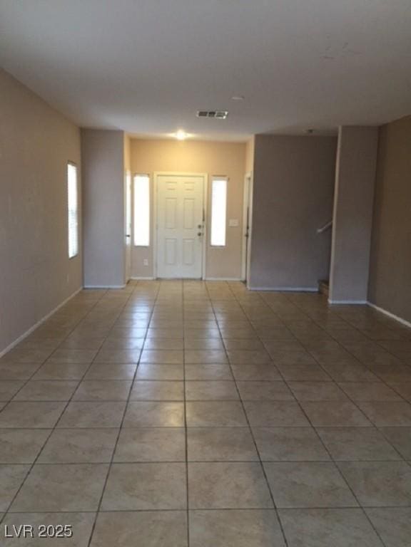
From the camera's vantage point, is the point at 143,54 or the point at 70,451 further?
the point at 143,54

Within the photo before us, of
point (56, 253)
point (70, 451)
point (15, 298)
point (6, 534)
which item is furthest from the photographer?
point (56, 253)

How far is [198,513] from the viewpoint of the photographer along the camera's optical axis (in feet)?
6.63

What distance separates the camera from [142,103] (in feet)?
16.7

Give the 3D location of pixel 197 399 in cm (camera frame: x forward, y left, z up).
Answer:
(322, 6, -89)

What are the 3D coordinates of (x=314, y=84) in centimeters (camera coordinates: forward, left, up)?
(422, -100, 175)

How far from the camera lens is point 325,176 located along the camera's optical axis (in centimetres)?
741

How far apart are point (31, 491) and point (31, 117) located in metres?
3.81

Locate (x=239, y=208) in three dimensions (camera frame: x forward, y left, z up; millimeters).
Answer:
(8289, -614, 1183)

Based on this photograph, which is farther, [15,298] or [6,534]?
[15,298]

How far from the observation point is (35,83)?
14.4 feet

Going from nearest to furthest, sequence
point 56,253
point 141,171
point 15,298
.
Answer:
point 15,298 < point 56,253 < point 141,171

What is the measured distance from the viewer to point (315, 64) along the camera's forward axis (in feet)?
11.9

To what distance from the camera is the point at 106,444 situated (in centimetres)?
258

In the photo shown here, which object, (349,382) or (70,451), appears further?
(349,382)

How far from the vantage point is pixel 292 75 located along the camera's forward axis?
3.93 meters

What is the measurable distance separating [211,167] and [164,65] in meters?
4.46

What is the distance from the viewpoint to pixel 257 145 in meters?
7.22

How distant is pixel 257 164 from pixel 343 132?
4.77 feet

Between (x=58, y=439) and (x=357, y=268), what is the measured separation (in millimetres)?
5095

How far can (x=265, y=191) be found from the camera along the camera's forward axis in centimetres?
732

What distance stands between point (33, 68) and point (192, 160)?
4.42 meters

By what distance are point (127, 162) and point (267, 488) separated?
6350 mm
